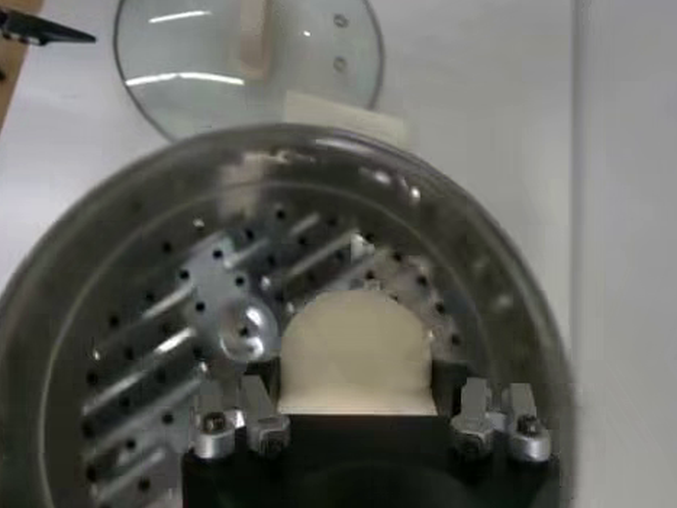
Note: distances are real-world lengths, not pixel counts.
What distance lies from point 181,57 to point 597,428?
0.575 meters

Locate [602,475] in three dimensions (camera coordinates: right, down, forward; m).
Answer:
(0.262, 0.219, 0.468)

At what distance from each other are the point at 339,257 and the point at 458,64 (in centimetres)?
34.9

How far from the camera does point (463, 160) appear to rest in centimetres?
52.9

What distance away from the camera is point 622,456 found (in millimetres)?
477

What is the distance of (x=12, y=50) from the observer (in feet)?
4.062

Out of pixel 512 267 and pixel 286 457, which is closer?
pixel 286 457

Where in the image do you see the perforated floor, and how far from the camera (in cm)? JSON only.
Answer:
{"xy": [123, 366], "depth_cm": 28.9}

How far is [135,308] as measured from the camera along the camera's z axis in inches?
11.70

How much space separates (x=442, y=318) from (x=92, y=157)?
366mm

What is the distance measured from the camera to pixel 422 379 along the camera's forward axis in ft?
0.695

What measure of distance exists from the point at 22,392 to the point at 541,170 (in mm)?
525

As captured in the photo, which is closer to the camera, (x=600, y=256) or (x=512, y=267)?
(x=512, y=267)

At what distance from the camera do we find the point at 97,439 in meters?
0.276

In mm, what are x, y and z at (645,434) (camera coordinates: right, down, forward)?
(316, 186, 487)

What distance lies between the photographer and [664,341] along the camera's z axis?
0.515m

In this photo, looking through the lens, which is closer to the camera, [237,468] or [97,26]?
[237,468]

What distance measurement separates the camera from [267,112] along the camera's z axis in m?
0.499

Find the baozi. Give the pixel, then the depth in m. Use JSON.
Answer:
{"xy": [354, 351], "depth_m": 0.213}
